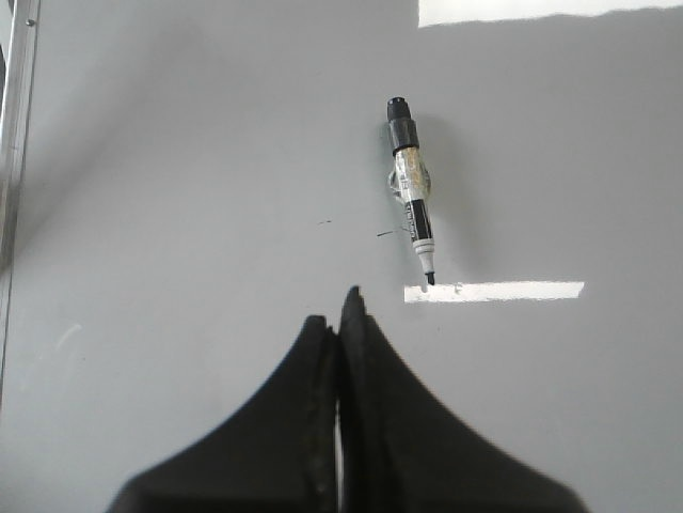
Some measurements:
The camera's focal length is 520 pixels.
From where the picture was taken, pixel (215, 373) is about 0.365 meters away.
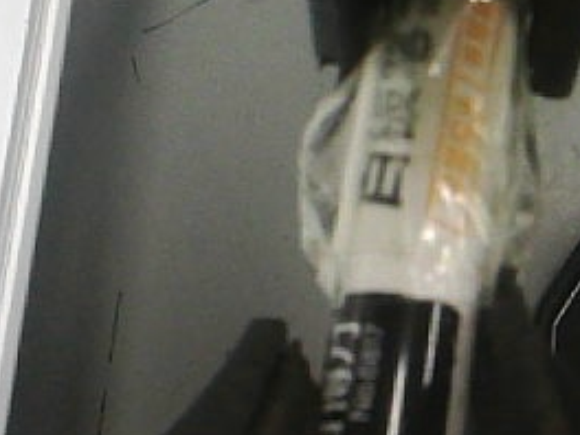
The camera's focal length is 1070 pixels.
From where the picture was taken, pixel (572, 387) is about 0.100 meters away.
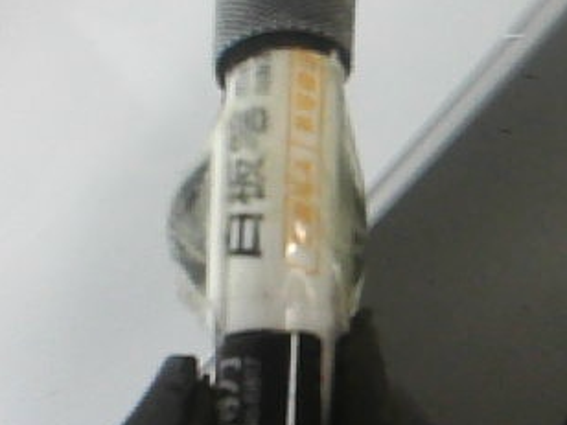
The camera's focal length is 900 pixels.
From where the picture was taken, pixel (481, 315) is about 1.047 meters away.
